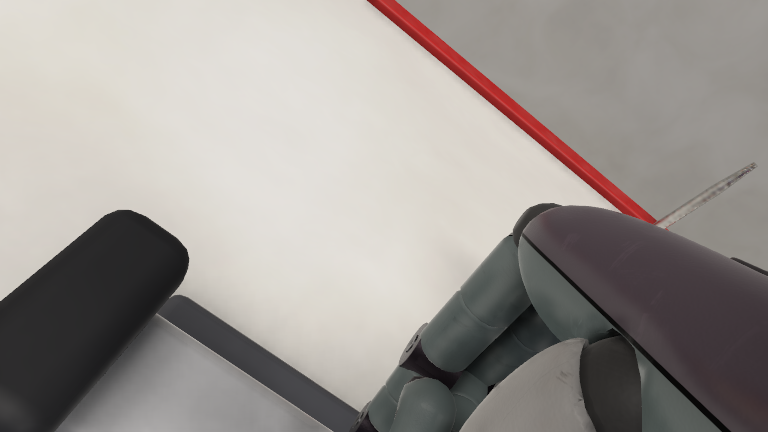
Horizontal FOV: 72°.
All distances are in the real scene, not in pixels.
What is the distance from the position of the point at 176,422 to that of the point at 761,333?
5.99 inches

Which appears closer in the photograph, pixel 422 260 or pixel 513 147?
pixel 422 260

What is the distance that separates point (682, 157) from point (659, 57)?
0.531 meters

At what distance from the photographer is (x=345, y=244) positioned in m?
0.377

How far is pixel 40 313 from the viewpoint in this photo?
134 millimetres

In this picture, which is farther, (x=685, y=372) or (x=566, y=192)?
(x=566, y=192)

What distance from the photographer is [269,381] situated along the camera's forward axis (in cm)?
25.5

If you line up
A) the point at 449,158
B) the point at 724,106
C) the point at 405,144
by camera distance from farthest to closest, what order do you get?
the point at 724,106, the point at 449,158, the point at 405,144

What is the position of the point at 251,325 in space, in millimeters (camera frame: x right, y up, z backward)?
(-74, -61, -297)

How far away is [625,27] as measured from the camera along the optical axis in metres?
2.344

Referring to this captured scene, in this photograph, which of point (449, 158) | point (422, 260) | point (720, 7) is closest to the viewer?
point (422, 260)

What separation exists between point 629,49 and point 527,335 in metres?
2.598

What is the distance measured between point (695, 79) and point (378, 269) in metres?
2.531

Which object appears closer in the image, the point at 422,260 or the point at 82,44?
the point at 82,44

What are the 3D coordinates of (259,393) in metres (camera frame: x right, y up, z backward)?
(-0.042, -0.060, -0.181)

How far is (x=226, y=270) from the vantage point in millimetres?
308

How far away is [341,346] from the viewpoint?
1.061 feet

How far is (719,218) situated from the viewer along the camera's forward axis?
2734mm

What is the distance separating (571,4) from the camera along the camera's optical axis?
7.705ft

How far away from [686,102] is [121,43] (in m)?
2.644

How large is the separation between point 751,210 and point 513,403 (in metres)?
3.157

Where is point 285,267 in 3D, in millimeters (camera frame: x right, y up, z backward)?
(-62, -32, -334)

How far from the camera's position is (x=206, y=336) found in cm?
25.0
